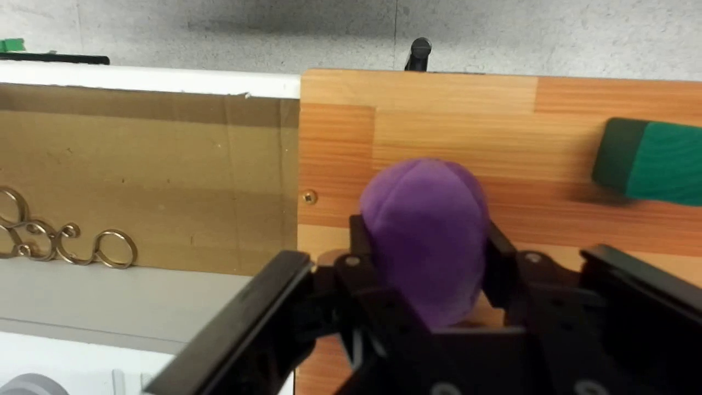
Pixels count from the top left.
point column 292, row 33 camera distance (meters)	0.77
point column 77, row 311 camera distance (meters)	0.29
point column 69, row 22 camera distance (meters)	0.82
point column 145, row 57 camera distance (meters)	0.82
point column 207, row 84 camera distance (meters)	0.22
